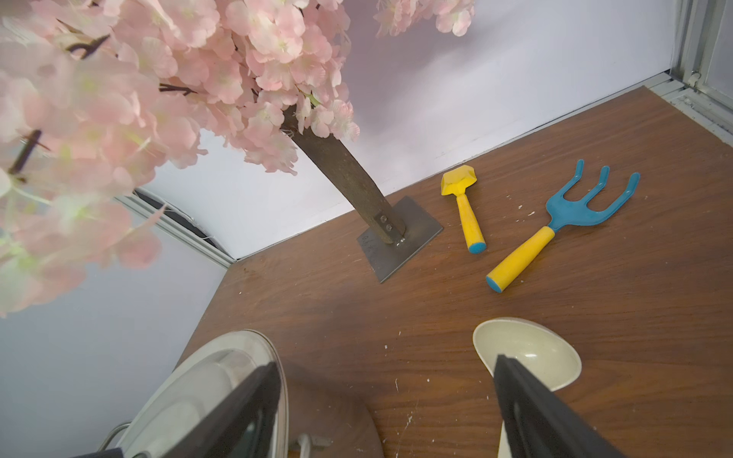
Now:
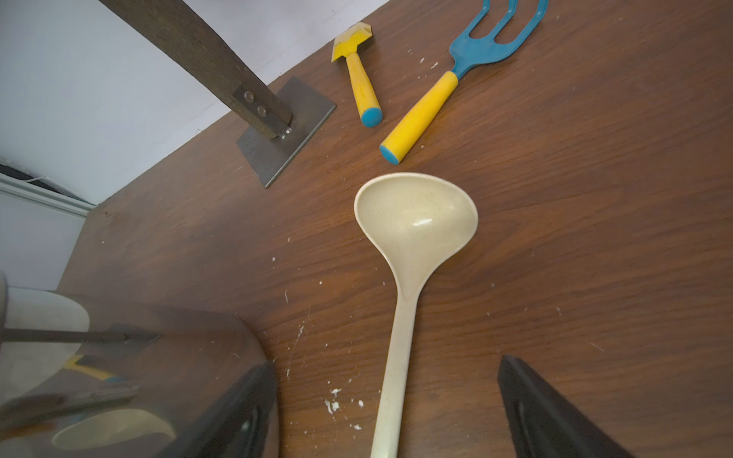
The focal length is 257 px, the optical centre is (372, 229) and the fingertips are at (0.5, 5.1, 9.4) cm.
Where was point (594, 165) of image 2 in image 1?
[695, 340]
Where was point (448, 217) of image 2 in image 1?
[552, 357]
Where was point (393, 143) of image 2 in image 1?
[497, 276]
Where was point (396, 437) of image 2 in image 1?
out of view
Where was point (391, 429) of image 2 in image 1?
out of view
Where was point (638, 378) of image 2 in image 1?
out of view
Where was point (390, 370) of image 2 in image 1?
out of view
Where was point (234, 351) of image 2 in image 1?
[347, 421]
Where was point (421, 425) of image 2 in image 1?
out of view
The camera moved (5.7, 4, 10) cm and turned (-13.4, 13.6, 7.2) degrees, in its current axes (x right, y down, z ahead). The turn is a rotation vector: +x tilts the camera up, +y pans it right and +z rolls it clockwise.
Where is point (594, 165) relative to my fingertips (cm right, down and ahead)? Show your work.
Same point in image 1: (695, 340)
Lens distortion: small, but non-square pixels can throw off triangulation
Estimated depth ≈ 18.4 cm
Right of the camera ≈ 15.9 cm
Down from the camera ≈ -4.3 cm
Offset = (right, down, depth) − fingertips = (15.9, -4.3, 18.4) − (0.5, 5.1, 9.4) = (15.4, -9.4, 9.0) cm
Would closing now pinch that exact spot? no
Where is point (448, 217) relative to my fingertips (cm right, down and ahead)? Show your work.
Same point in image 1: (552, 357)
Lens distortion: small, but non-square pixels can throw off triangulation
Estimated depth ≈ 20.4 cm
Right of the camera = (x − centre x) × depth ÷ focal length = (448 − 372) × 20.4 ÷ 257 = 6.0 cm
Down from the camera = (y − centre y) × depth ÷ focal length = (217 − 229) × 20.4 ÷ 257 = -1.0 cm
Offset = (right, down, depth) − fingertips = (6.0, -1.0, 20.4) − (0.5, 5.1, 9.4) = (5.5, -6.1, 11.0) cm
Would closing now pinch that exact spot? no
